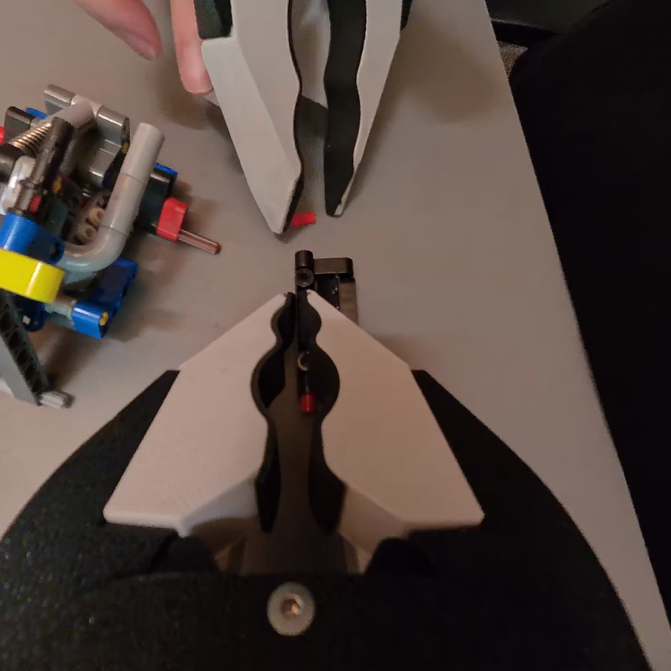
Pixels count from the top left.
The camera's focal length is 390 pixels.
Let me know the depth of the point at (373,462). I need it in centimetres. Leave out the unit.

7.5

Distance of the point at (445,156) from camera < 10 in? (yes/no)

yes

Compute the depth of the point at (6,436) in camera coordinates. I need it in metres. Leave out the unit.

0.119

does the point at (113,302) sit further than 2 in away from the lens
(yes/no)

yes

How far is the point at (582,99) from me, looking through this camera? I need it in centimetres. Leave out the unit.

20.7

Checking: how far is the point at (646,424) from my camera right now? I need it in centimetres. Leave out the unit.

16.7

